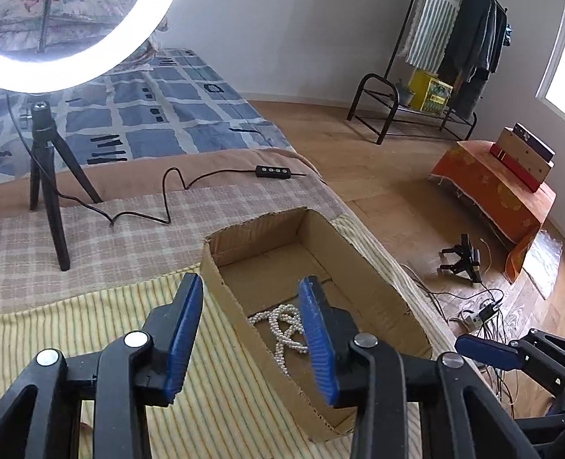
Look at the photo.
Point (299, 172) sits 24.1 inches from the camera.
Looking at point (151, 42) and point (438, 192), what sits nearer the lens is point (151, 42).
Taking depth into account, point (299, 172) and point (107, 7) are 30.9 inches apart.
